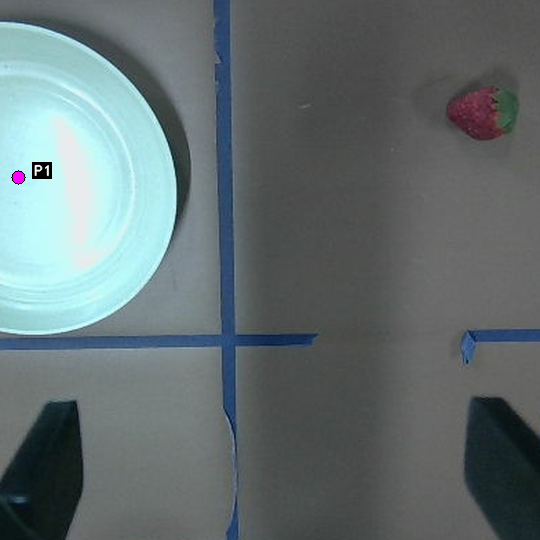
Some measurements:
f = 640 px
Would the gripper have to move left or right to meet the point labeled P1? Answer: Measured against the claw, the point labeled P1 lies left.
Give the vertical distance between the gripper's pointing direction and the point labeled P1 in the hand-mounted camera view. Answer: In the gripper frame, the vertical correction needed to align with the point labeled P1 is 3.6 cm up.
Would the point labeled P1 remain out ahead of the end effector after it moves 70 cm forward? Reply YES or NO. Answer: NO
